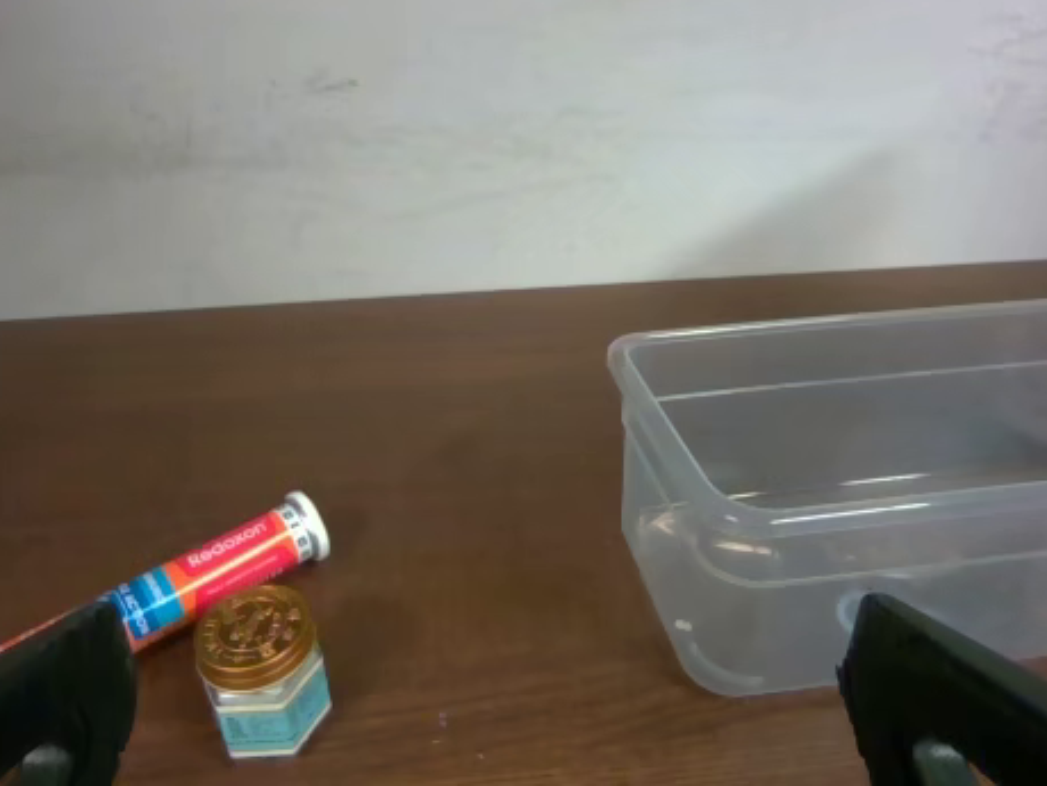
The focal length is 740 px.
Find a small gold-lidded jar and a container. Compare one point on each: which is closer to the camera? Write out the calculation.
Small gold-lidded jar: pixel (258, 657), depth ≈ 24.3 cm
Container: pixel (854, 445), depth ≈ 37.5 cm
Comparison: 24.3 < 37.5
Closer: small gold-lidded jar
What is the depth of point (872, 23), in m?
0.559
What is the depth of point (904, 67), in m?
0.578
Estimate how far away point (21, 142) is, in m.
0.531
